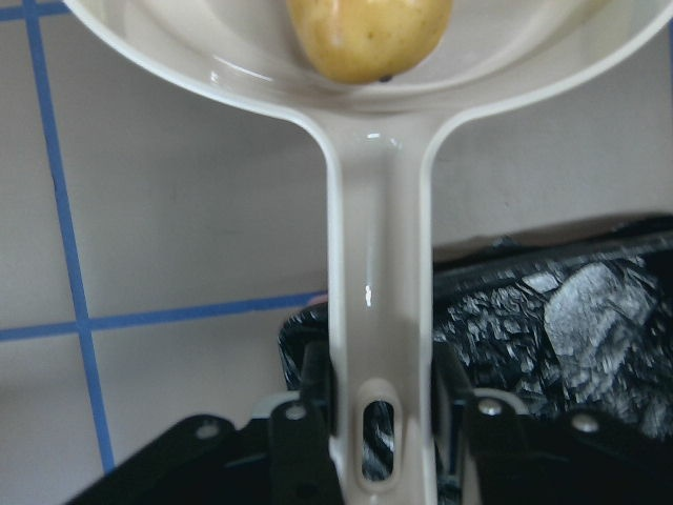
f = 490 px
Input: How far away does the surface at 40,157 sit from the point where this was shot, in centimeters? Just the number.
Output: 36.0
Input: please estimate depth for the surface at 78,116
Answer in centimeters. Just the number.
Output: 35.8
Input: depth check: the surface at 224,125 vs the surface at 536,48, which is farther
Output: surface at 224,125
